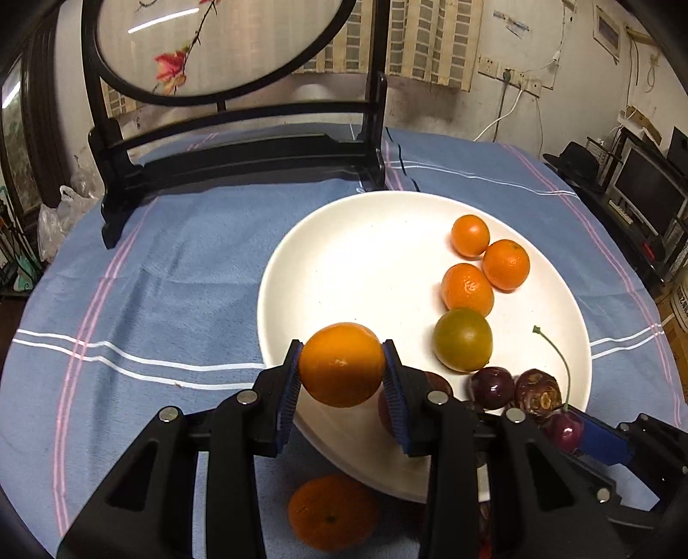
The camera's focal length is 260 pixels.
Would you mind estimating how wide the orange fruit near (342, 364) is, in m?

about 0.034 metres

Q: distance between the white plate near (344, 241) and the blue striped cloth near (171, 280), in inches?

about 6.2 inches

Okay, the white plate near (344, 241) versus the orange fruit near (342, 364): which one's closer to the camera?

the orange fruit

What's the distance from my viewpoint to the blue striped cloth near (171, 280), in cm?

about 20.1 centimetres

